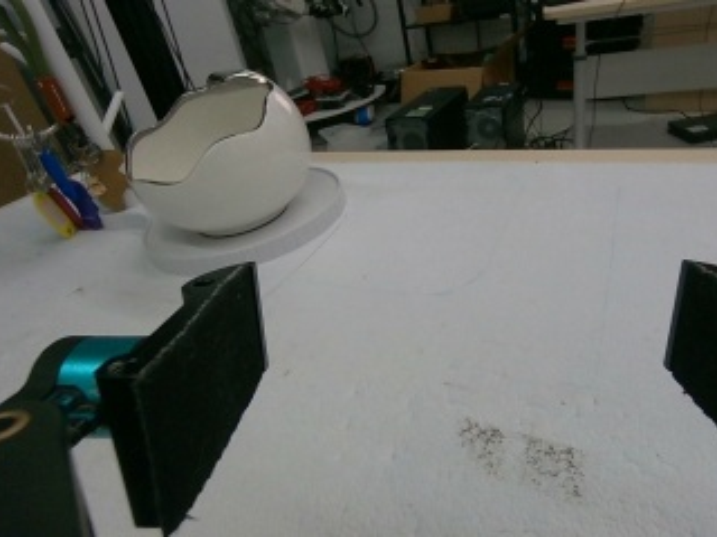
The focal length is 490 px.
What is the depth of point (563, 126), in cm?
227.4
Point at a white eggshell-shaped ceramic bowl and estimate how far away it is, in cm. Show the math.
Position in the image: (218, 162)
Edge pixels: (141, 200), (301, 120)
Span in pixels = √((301 − 141)² + (200 − 120)²) = 179 px
Real span ≈ 12.5 cm
Distance from the camera = focal length × real span / span in pixels = 490 × 12.5 / 179 = 34.2 cm
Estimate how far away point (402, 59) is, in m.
3.273
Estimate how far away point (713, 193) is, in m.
0.334
